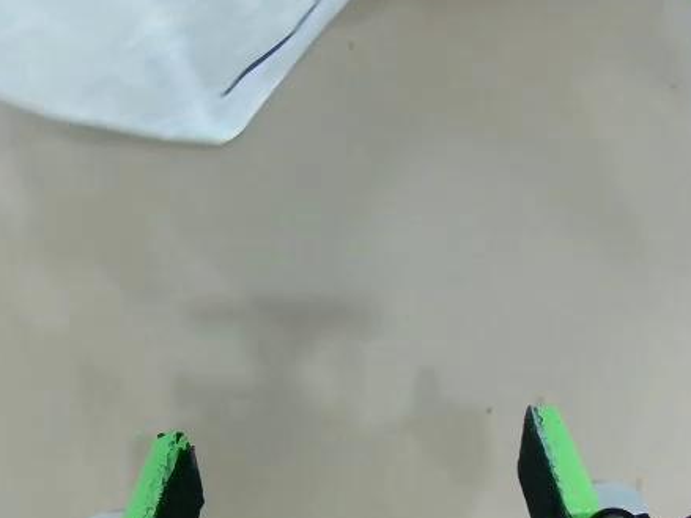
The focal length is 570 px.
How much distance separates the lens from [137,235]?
0.854ft

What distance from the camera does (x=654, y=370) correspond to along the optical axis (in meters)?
0.26

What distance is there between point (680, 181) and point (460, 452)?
0.20m

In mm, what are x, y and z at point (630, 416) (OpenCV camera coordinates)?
(145, 75, 257)

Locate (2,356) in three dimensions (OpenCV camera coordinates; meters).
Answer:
(-0.166, 0.046, 0.242)

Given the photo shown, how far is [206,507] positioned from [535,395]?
160 mm

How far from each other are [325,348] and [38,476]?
5.91 inches

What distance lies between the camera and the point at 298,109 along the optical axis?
28.0 cm

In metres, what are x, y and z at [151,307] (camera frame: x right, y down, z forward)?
(-0.089, 0.022, 0.252)

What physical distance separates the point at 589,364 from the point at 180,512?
214 mm

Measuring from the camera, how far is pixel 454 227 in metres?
0.27

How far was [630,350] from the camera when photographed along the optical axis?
0.27 meters

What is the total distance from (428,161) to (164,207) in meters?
0.13

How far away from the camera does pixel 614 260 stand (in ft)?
0.90

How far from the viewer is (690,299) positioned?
27.4 cm

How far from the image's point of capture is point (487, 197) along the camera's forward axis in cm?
27.6

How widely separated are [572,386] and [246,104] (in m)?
0.21

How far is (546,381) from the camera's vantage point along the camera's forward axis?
25.7 cm
